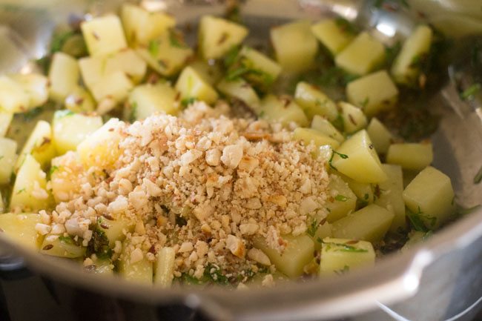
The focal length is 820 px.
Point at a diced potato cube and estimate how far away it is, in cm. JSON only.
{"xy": [393, 196], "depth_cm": 25.5}
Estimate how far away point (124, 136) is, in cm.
25.4
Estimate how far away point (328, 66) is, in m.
0.308
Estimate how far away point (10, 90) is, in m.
0.280
